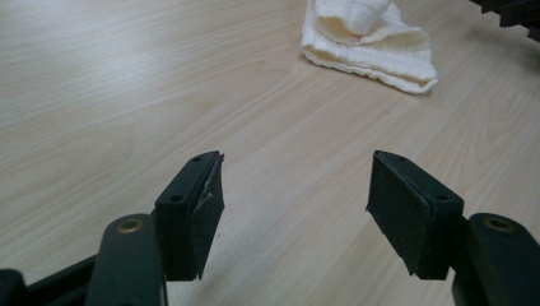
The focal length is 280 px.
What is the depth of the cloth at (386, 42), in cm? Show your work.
True size ~ 13.5 cm
Edges: (306, 18), (430, 56)
Size in pixels = sqrt((430 - 306)**2 + (56 - 18)**2) = 130 px
Distance from the camera = focal length * true size / size in pixels = 280 * 13.5 / 130 = 29.1 cm
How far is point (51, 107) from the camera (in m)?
0.18
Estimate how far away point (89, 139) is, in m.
0.17
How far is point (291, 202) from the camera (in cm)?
16.9
